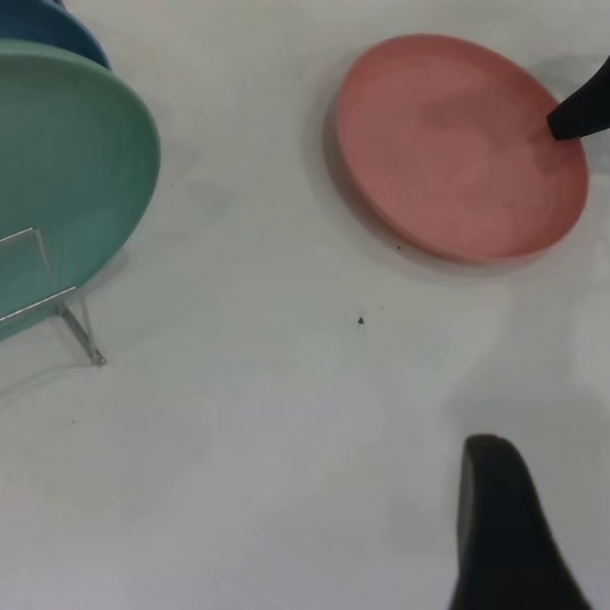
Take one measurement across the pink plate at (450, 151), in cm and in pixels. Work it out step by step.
True size ≈ 20.0 cm
Opposite edges: (365, 54), (554, 243)
Size in pixels = √((554 − 365)² + (243 − 54)²) = 267 px
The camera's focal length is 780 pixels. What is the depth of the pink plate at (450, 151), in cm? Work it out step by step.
Distance from the camera = focal length × true size / size in pixels = 780 × 20.0 / 267 = 58.4 cm
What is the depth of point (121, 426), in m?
0.431
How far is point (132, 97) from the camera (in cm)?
34.0
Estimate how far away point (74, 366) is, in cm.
43.8
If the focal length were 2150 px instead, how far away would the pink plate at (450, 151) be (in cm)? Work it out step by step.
Distance from the camera = focal length × true size / size in pixels = 2150 × 20.0 / 267 = 161.0 cm
